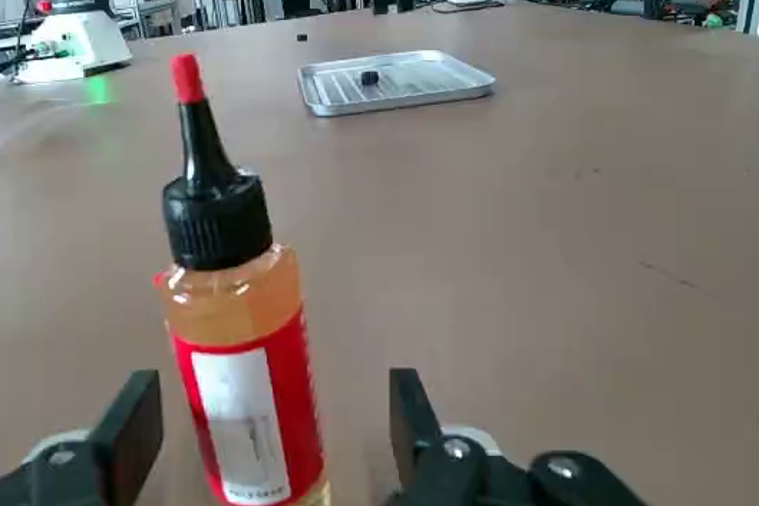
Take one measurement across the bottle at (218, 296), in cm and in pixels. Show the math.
Real size: about 3.0 cm
Edges: (165, 304), (299, 285)
Apparent size = sqrt((299 - 165)^2 + (304 - 285)^2) = 135 px
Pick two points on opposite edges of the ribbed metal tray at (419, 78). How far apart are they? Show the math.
Real size: about 20.3 cm
Edges: (301, 92), (478, 70)
Apparent size = sqrt((478 - 301)^2 + (92 - 70)^2) = 178 px
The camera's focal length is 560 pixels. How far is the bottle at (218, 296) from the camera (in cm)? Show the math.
Distance from the camera = focal length * real size / apparent size = 560 * 3.0 / 135 = 12.4 cm
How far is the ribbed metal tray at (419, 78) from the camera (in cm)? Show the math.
Distance from the camera = focal length * real size / apparent size = 560 * 20.3 / 178 = 63.9 cm
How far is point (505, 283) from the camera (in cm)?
25.2
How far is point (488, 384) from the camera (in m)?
0.196
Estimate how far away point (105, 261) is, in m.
0.322
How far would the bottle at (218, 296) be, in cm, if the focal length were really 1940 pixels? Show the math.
Distance from the camera = focal length * real size / apparent size = 1940 * 3.0 / 135 = 43.1 cm
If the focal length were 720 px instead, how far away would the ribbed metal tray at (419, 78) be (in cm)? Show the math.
Distance from the camera = focal length * real size / apparent size = 720 * 20.3 / 178 = 82.1 cm
